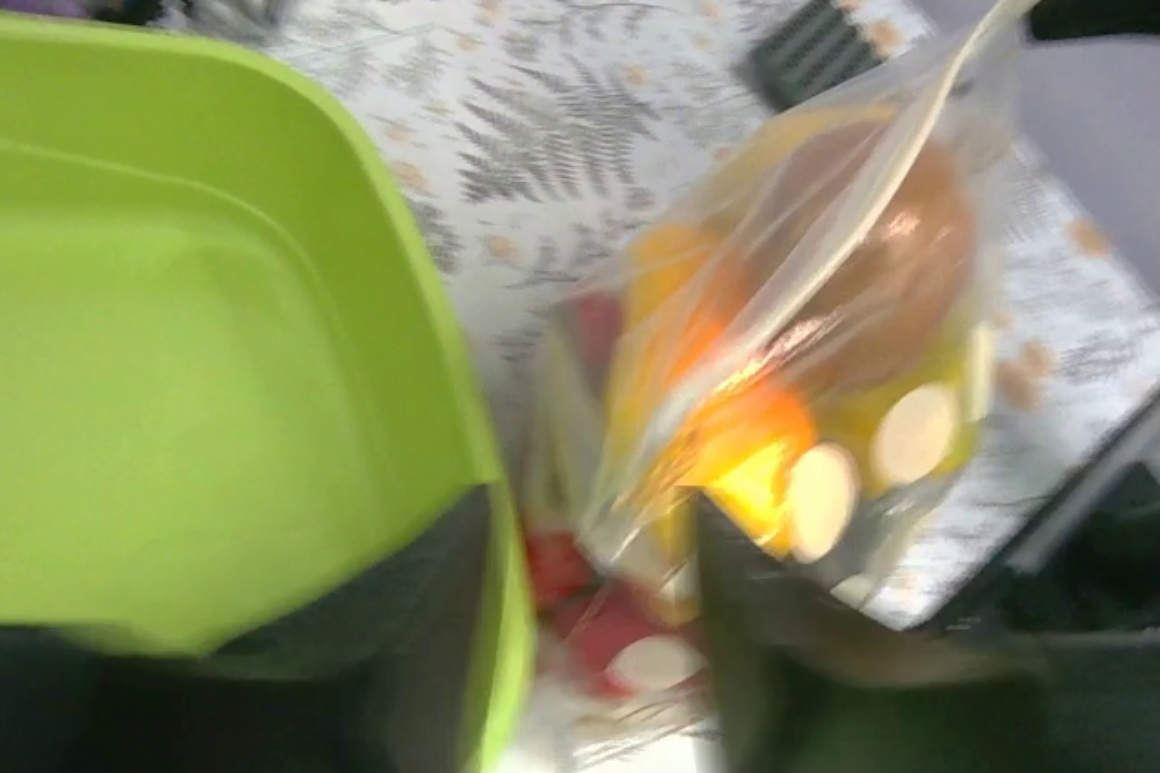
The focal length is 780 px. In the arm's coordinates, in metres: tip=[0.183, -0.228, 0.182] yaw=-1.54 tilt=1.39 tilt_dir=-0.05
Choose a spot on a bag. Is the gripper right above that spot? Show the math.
Bag: at (762, 361)
Spot straight below the gripper: (409, 662)
Offset right in the image ≈ 0.049 m
Offset up in the image ≈ 0.047 m
Image right, in the arm's axes = (cos(yaw), sin(yaw)) = (cos(-1.54), sin(-1.54)) = (0.031, -1.000)
Image up, in the arm's axes = (-sin(yaw), cos(yaw)) = (1.000, 0.031)
Move = offset right × image right + offset up × image up = 0.049 × (0.031, -1.000) + 0.047 × (1.000, 0.031) = (0.049, -0.048) m
Goal = tip + move = (0.183, -0.228) + (0.049, -0.048) = (0.232, -0.276) m
Distance to move = √(0.049² + (-0.048)²) = 0.069 m
Lined up (within 0.02 m)? 0.069 ≥ 0.02, so no
